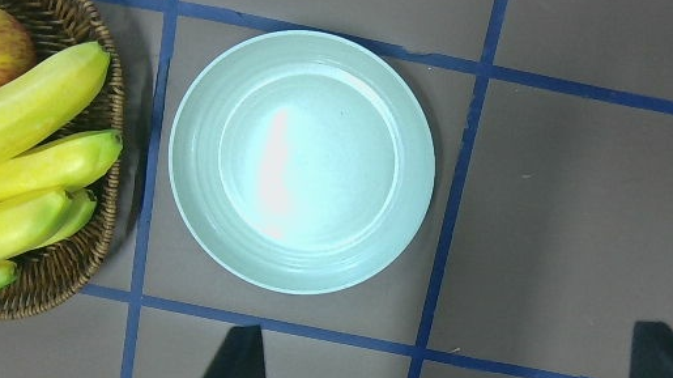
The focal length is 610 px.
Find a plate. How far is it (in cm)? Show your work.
Location: (303, 158)
Opposite edges: (206, 67), (396, 257)
Size in pixels = sqrt((396 - 206)^2 + (257 - 67)^2) = 269 px
Real size ≈ 19.6 cm
Depth = focal length * real size / size in pixels = 610 * 19.6 / 269 = 44.4 cm
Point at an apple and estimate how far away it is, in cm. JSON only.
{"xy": [4, 50], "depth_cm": 40.1}
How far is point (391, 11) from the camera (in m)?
0.453
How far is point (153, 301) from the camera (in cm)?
50.1
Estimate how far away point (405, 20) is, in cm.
45.4
